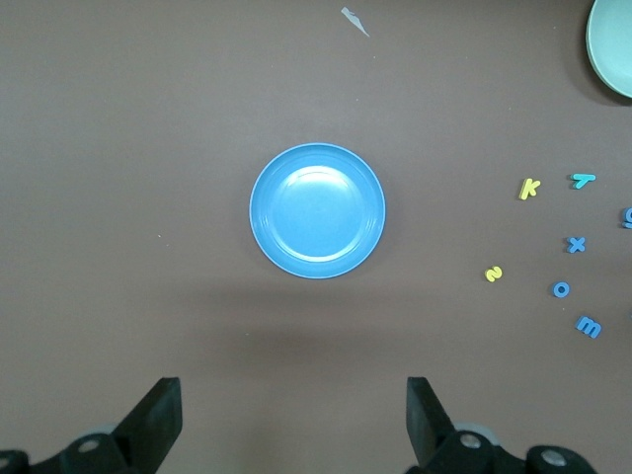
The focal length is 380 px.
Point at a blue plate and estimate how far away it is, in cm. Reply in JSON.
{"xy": [317, 199], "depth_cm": 57.2}
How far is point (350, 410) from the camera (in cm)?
62.0
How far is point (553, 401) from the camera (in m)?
0.63
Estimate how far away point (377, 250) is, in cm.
59.0
